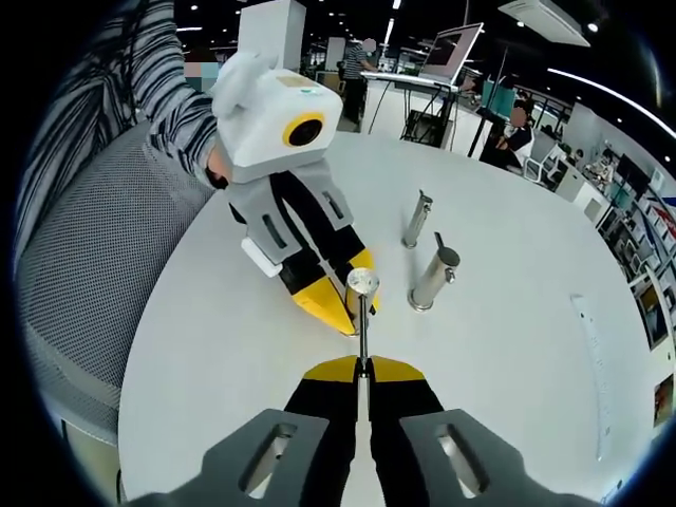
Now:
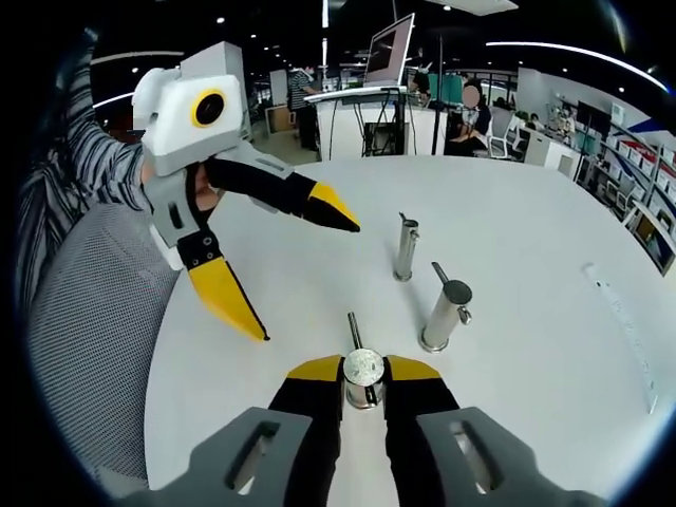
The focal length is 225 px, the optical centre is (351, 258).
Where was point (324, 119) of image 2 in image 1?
[373, 96]
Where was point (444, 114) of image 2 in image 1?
[489, 123]
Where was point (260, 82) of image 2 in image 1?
[317, 45]
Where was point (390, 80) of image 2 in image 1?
[444, 78]
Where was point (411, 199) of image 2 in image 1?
[435, 185]
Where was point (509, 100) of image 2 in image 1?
[557, 130]
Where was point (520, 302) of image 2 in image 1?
[503, 299]
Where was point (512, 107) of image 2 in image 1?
[558, 137]
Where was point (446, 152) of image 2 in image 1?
[481, 158]
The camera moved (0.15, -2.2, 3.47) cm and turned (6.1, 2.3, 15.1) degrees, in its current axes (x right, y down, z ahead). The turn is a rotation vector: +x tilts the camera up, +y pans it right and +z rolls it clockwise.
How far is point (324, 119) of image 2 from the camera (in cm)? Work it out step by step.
In image 1: (373, 96)
Lens distortion: too large to triangulate
Estimated depth ≈ 170.2 cm
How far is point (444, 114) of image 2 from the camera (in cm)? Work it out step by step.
In image 1: (489, 123)
Lens distortion: too large to triangulate
Estimated depth ≈ 158.9 cm
